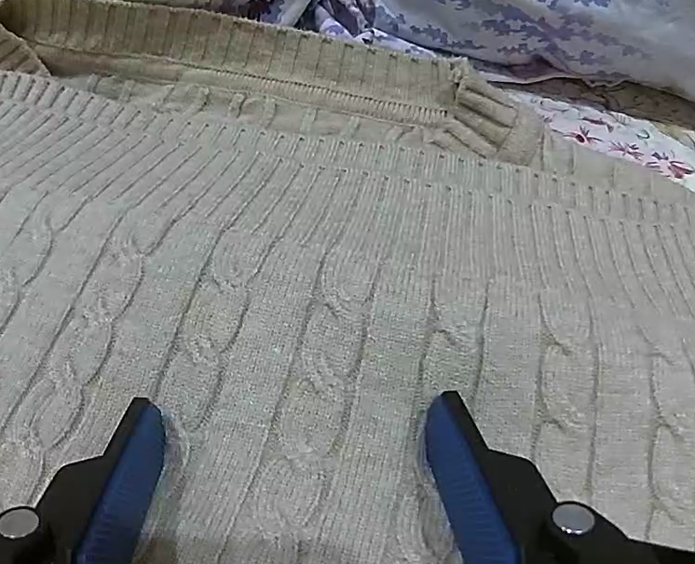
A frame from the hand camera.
(1) depth of the spot at pixel <680, 286>
(in centimetres) Number only.
Solution: 15.3
(2) depth of the spot at pixel <630, 20>
(in centimetres) Number only.
Solution: 19.7
(3) depth of the spot at pixel <410, 428>
(in centimetres) Number only.
Solution: 11.5
(4) depth of the spot at pixel <48, 288>
(in centimetres) Number only.
Solution: 12.9
(5) depth of the spot at pixel <262, 10>
(in centimetres) Number only.
Solution: 21.0
(6) depth of the spot at pixel <454, 526>
(in centimetres) Number only.
Solution: 9.6
(7) Depth to the spot at pixel <448, 385>, please. (in centimetres) Number only.
Solution: 12.2
